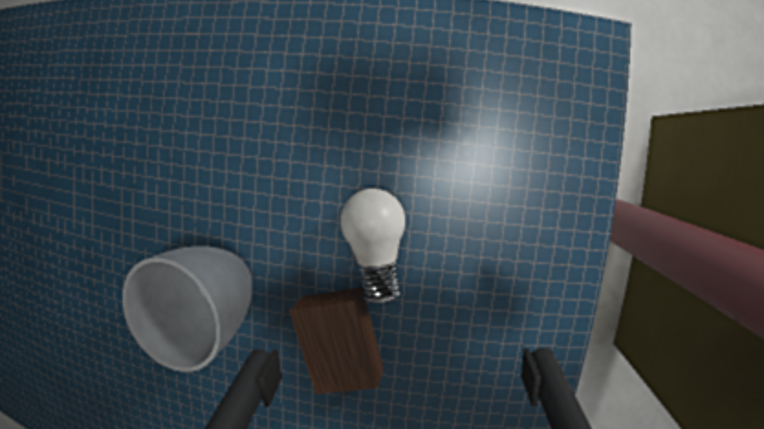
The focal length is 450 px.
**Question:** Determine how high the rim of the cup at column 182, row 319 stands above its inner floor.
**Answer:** 0.080 m

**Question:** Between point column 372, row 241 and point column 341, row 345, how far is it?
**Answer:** 0.084 m

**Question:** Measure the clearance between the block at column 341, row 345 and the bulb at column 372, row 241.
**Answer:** 0.005 m

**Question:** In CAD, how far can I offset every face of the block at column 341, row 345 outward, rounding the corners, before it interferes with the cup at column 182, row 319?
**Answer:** 0.031 m

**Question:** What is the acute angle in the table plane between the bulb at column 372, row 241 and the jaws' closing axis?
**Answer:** 86 deg

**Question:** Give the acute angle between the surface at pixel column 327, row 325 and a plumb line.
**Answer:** 90 deg

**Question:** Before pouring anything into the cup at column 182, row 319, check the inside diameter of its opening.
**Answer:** 0.073 m

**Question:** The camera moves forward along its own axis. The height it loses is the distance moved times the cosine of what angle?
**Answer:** 12 deg

